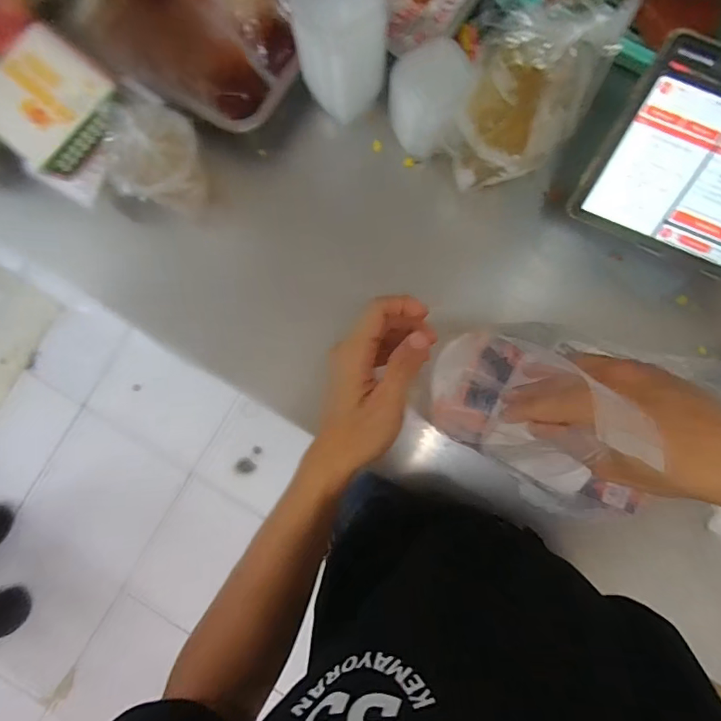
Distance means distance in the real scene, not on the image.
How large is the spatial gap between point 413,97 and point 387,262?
0.729ft

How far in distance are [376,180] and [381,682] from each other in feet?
1.77

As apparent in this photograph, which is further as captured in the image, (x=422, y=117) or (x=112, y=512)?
(x=112, y=512)

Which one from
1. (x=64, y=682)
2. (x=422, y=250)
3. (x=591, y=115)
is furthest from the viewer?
(x=64, y=682)

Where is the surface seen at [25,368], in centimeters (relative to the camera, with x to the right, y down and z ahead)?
(-114.3, 2.1, 148.2)

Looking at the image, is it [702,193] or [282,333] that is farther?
[282,333]

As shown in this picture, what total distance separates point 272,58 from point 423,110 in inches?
7.80

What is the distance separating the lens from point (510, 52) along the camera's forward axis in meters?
0.34

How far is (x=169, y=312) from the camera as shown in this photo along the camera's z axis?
1.797 ft

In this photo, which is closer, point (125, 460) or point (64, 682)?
point (64, 682)

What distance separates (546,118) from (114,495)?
75.67 inches

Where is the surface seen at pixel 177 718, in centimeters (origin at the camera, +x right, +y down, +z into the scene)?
(-11.1, 21.5, 27.2)

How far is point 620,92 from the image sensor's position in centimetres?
44.3

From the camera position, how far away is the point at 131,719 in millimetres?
254

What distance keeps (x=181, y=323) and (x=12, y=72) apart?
0.29m

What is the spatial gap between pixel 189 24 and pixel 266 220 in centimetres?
22.9

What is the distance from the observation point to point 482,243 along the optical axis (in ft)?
1.93

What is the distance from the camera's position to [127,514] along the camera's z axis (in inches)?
70.36

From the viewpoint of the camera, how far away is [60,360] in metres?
1.51

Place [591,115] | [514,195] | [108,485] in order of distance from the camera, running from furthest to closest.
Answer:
[108,485] > [514,195] > [591,115]

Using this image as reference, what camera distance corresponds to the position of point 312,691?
23.5 cm

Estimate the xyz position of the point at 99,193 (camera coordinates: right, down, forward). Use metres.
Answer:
(-0.285, -0.184, 0.468)

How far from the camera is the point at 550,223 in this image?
0.54m
